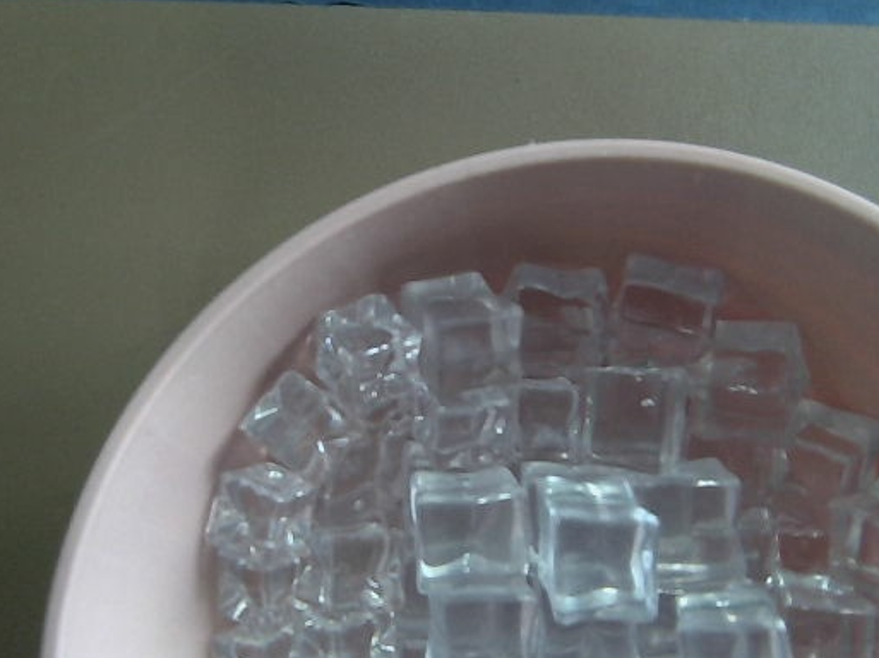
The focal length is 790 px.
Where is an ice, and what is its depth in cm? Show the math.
Location: (636, 406)
Edge pixels: (585, 417), (684, 420)
Span in the image = √((684 - 585)² + (420 - 417)²) = 99 px
Physical span ≈ 2.4 cm
Depth = focal length · physical span / span in the image = 790 · 2.4 / 99 = 19.2 cm
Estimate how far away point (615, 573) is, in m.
0.175
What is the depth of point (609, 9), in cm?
23.9
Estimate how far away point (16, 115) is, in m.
0.238
